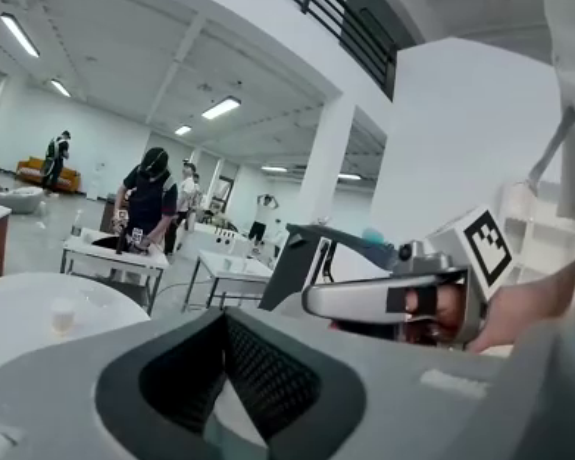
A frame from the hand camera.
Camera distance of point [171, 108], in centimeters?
roughly 394.1 centimeters
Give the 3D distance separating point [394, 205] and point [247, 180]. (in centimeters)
roughly 390.5 centimeters
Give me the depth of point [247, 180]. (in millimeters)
roughly 5592 millimeters
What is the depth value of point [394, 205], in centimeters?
roughly 257.5 centimeters
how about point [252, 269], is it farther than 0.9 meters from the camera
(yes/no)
yes
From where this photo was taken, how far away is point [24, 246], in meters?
roughly 1.492 meters
